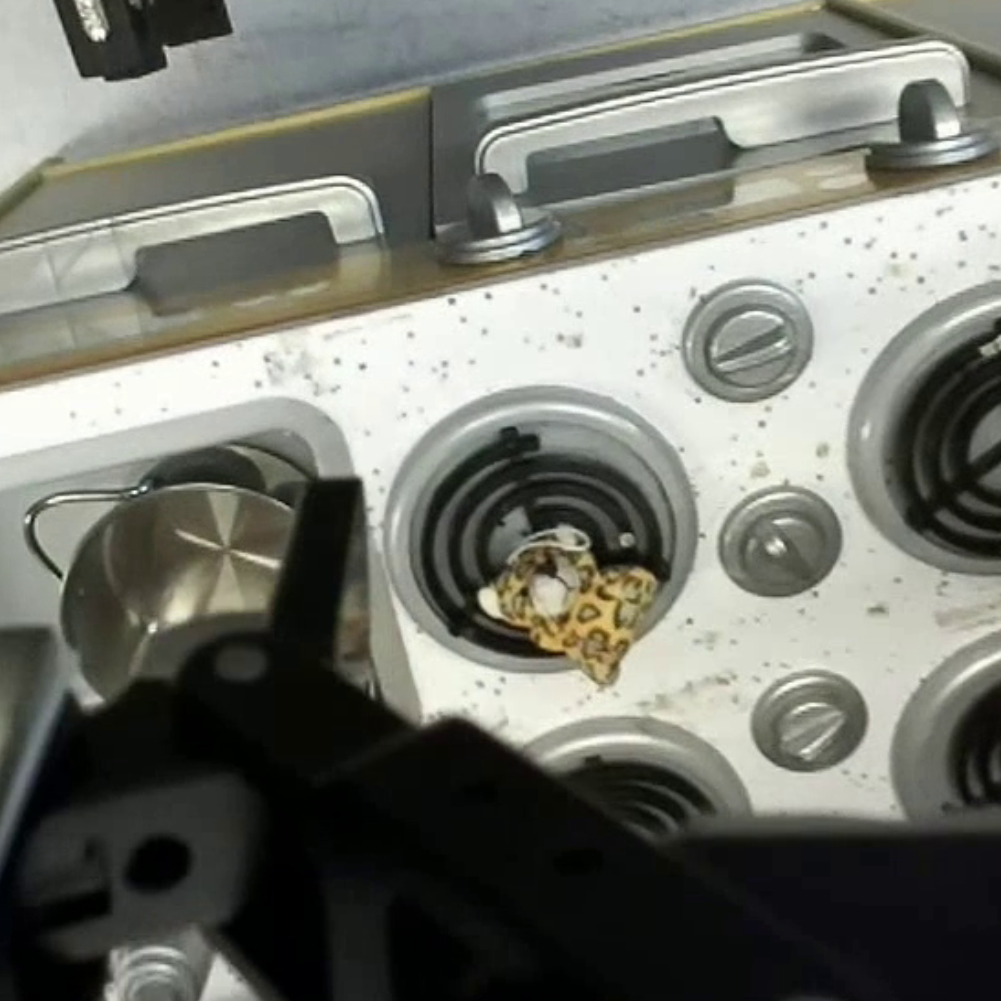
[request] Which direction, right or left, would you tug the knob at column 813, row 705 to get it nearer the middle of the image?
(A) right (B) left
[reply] B
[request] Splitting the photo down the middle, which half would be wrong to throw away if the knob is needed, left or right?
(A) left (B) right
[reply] B
